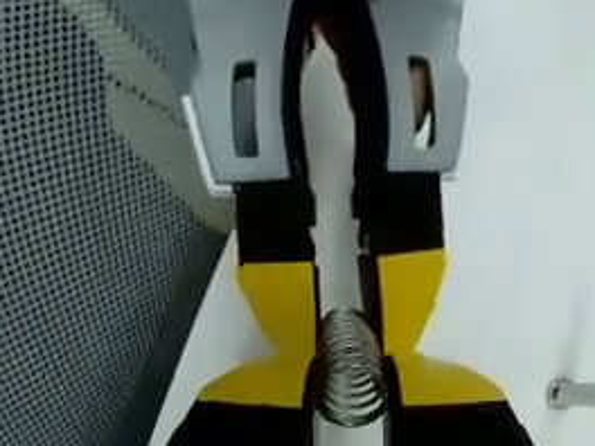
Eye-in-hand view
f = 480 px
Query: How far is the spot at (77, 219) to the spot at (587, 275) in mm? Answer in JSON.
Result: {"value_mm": 254}
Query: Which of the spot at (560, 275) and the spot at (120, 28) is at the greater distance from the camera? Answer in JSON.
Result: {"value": "spot at (560, 275)"}
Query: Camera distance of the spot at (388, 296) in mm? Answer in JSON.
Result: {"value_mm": 139}
